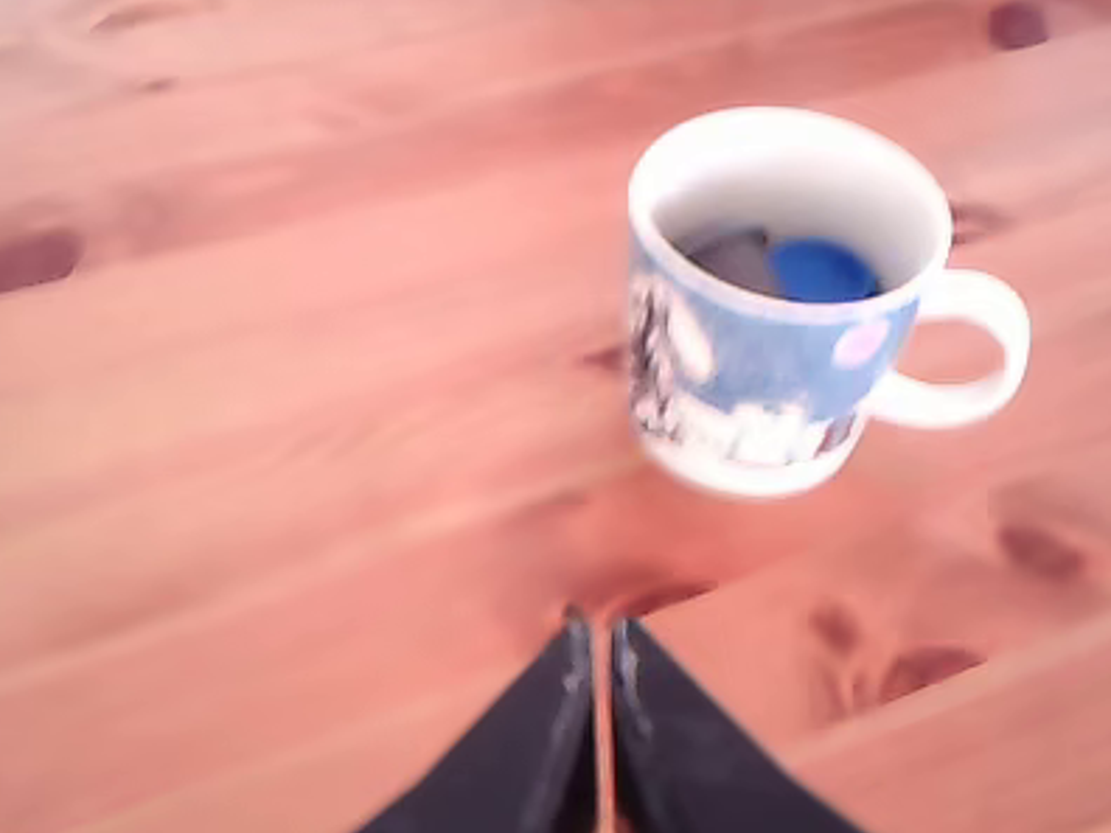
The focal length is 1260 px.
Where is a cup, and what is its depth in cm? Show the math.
Location: (758, 391)
Edges: (629, 302), (1022, 302)
Span in pixels = 1022 − 629 = 393 px
True span ≈ 10.1 cm
Distance = focal length × true span ÷ span in pixels = 1260 × 10.1 ÷ 393 = 32.4 cm
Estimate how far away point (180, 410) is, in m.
0.373
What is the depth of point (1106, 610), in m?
0.343
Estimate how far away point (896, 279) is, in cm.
34.2
